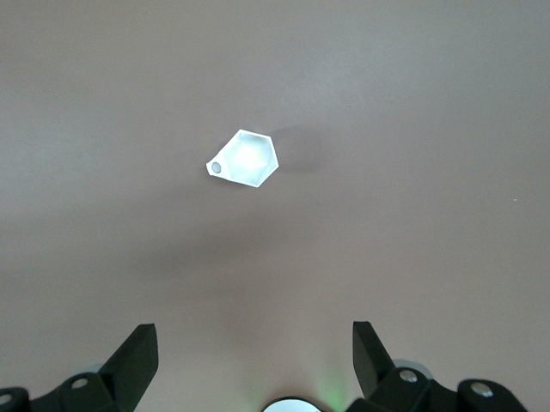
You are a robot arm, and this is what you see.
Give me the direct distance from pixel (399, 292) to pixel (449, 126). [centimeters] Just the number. 31.5
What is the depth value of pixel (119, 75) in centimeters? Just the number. 55.9
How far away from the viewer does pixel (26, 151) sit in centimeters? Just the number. 59.6
